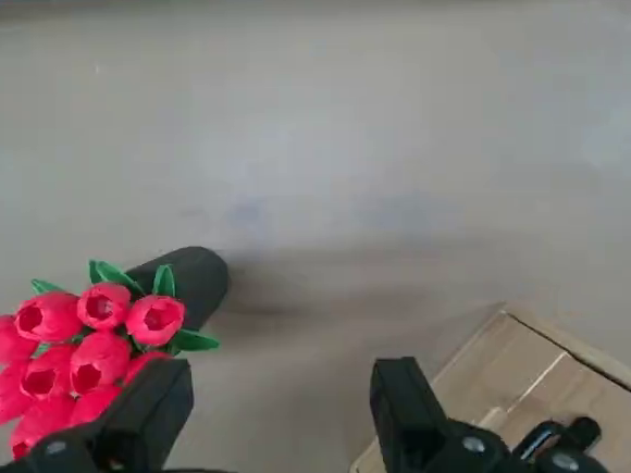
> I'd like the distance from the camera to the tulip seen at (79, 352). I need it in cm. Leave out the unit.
25.7
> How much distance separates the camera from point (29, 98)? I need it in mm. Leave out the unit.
567
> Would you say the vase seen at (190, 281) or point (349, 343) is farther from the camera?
point (349, 343)
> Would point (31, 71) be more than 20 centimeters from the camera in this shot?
Yes.
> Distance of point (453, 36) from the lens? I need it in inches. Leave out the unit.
22.1
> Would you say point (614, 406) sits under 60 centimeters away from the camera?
Yes.
